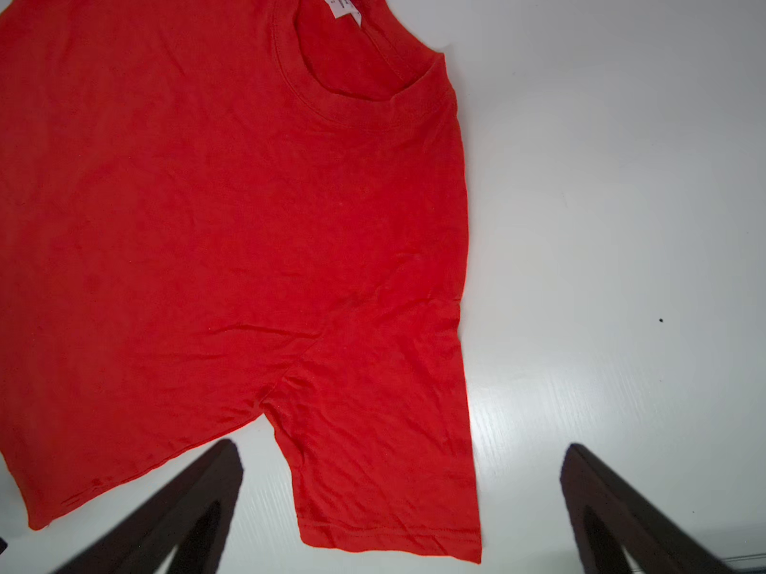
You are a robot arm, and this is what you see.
The in-plane displacement between the gripper axis and the red cloth located at (199, 186) amounts to 18.5 cm to the left and 2.7 cm up.
Lining my fingers up with the stitched hem located at (419, 541) takes a sideways move of 2.1 cm to the right.
The remaining forward travel before the fingers are even with the stitched hem located at (419, 541) is 9.2 cm.
In the camera picture, the vertical way to aim at the stitched hem located at (419, 541) is down.
The range from the camera to the red cloth located at (199, 186) is 30.2 cm.
